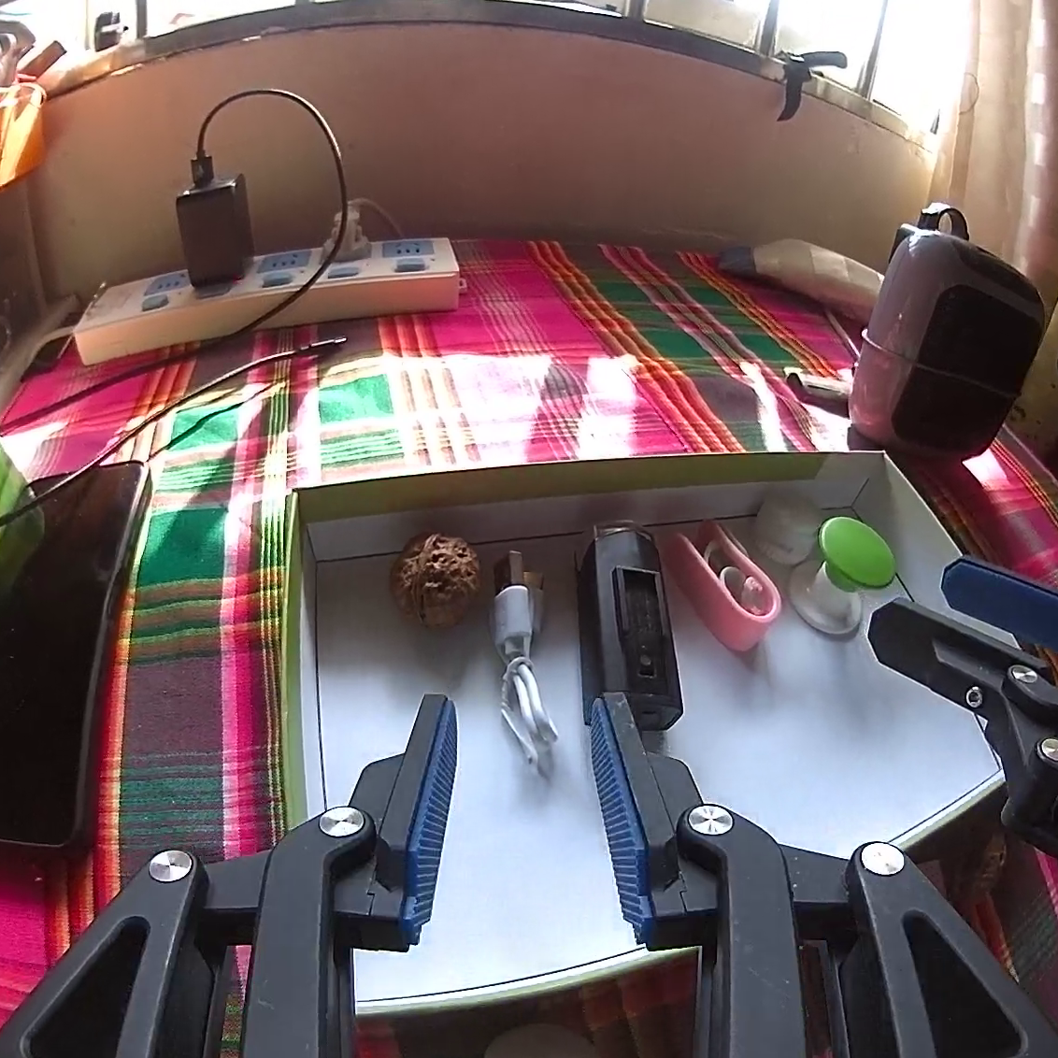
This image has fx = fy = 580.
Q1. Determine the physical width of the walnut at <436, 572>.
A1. approx. 2.7 centimeters

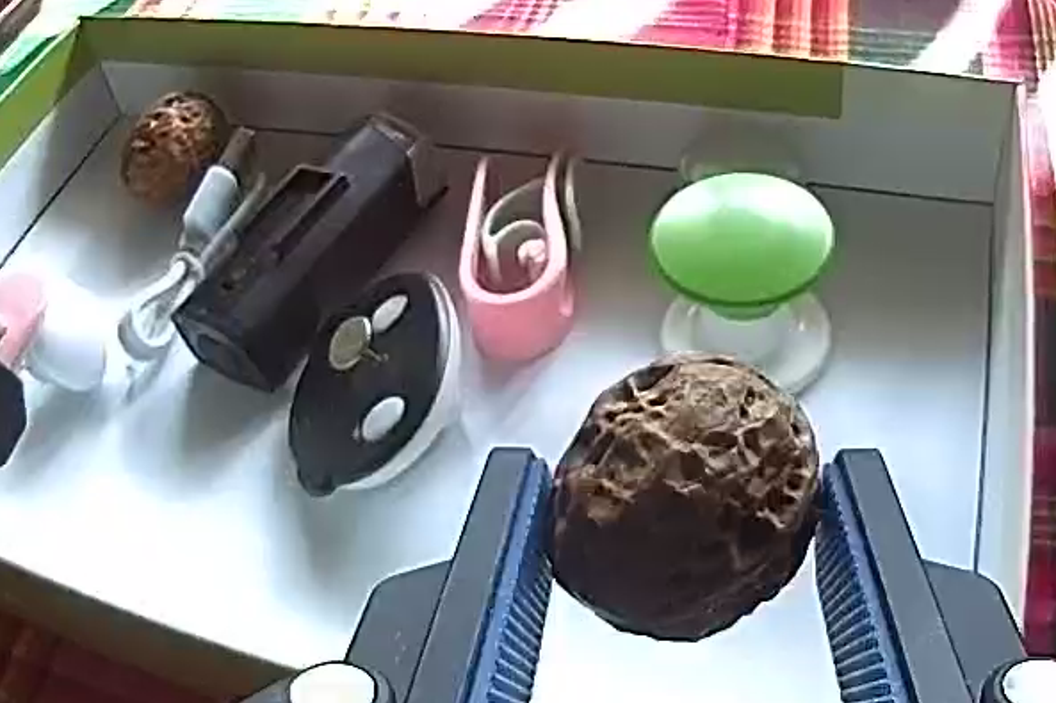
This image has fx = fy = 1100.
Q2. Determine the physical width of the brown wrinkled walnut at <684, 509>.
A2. approx. 2.6 centimeters

